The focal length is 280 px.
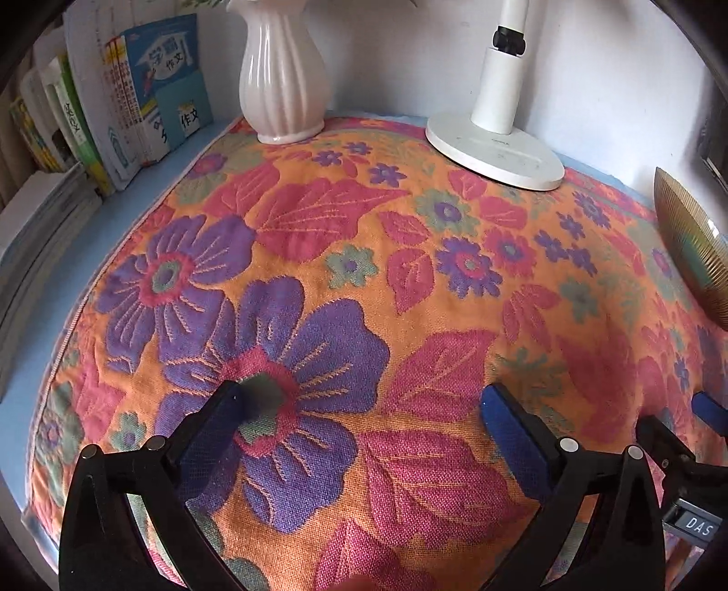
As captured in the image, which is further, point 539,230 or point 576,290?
point 539,230

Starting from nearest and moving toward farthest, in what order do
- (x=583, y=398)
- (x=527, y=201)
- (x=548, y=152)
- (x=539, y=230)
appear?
(x=583, y=398)
(x=539, y=230)
(x=527, y=201)
(x=548, y=152)

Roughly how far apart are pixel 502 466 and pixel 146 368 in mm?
167

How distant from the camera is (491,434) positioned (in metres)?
0.09

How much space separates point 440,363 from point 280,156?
0.694 ft

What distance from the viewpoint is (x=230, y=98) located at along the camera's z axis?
1.037ft

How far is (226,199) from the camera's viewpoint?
0.18 m

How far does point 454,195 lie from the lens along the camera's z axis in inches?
7.30

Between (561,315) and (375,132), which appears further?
(375,132)

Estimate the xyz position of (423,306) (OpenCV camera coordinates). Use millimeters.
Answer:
(30, 1, 132)

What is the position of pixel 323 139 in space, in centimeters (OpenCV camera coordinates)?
(-3.5, -15.8, 23.5)

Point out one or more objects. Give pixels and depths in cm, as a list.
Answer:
- white ribbed vase (282,73): 17.5 cm
- floral cloth (345,254): 14.9 cm

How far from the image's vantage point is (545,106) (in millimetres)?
252

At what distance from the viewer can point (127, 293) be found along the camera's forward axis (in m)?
0.13

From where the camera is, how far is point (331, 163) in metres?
0.20

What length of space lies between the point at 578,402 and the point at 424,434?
0.274 feet

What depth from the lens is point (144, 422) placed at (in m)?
0.09

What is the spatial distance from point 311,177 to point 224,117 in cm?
31.8
